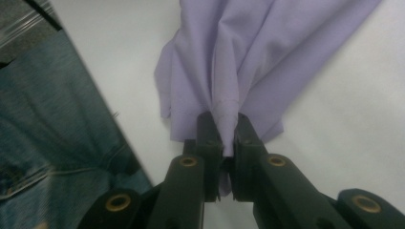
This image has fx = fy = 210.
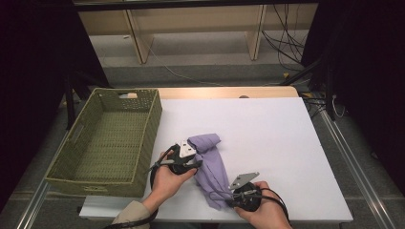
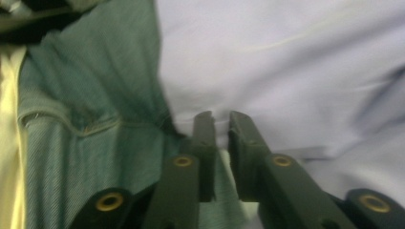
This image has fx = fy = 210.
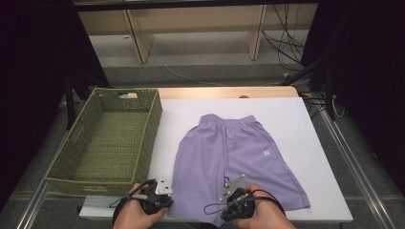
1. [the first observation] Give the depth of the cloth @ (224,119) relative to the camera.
It's roughly 95 mm from the lens.
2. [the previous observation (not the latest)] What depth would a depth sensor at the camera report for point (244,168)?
The camera is 75 mm from point (244,168).
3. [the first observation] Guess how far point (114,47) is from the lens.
149 mm.
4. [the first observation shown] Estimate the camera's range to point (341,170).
Its depth is about 110 mm.
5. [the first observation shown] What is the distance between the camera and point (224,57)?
Point (224,57) sits about 107 mm away.
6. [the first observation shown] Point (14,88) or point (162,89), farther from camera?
I think point (14,88).
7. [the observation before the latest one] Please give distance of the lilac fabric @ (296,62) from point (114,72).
That's roughly 190 mm.
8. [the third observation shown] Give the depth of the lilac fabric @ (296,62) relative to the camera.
Close to 109 mm.
